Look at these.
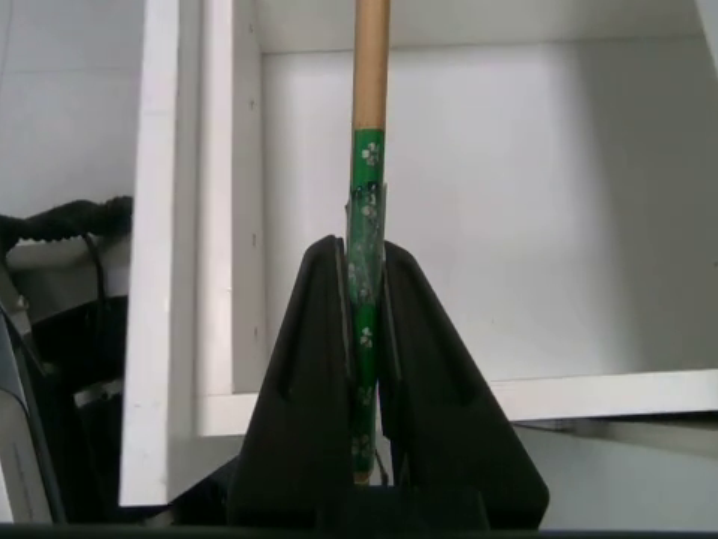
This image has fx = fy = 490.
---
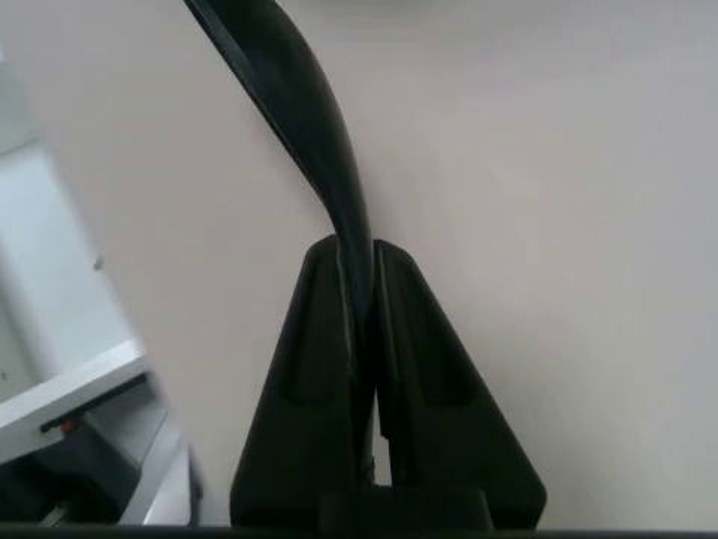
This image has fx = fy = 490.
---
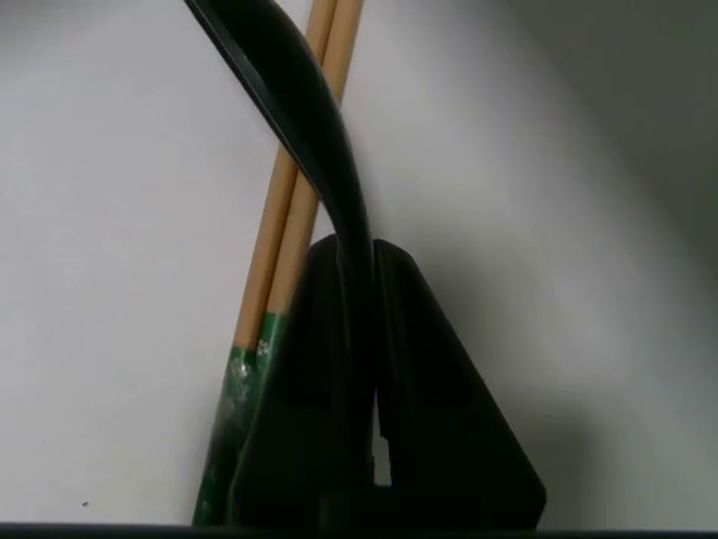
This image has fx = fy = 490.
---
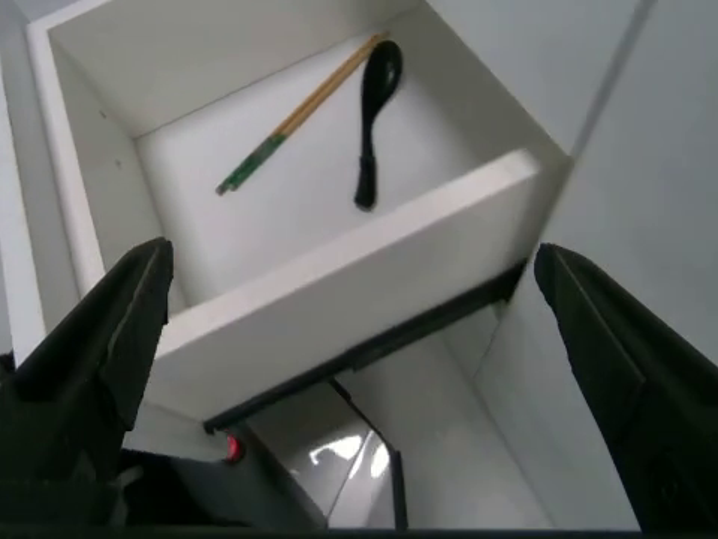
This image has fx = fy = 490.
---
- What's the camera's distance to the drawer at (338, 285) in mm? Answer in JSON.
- {"answer_mm": 285}
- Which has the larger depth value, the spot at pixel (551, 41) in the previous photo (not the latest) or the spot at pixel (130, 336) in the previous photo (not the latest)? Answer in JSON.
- {"answer": "spot at pixel (551, 41) in the previous photo (not the latest)"}
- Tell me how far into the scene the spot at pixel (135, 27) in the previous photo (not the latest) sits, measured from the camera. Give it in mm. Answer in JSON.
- {"answer_mm": 137}
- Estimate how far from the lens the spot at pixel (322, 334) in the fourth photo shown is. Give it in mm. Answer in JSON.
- {"answer_mm": 337}
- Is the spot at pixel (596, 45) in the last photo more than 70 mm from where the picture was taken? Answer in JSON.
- {"answer": true}
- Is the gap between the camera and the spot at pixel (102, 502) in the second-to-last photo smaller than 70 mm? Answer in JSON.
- {"answer": false}
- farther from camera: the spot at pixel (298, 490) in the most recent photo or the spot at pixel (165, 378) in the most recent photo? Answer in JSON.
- {"answer": "spot at pixel (298, 490) in the most recent photo"}
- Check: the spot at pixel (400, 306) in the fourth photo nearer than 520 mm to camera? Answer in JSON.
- {"answer": true}
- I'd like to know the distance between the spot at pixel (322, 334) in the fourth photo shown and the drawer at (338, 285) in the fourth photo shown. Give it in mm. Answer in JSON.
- {"answer_mm": 64}
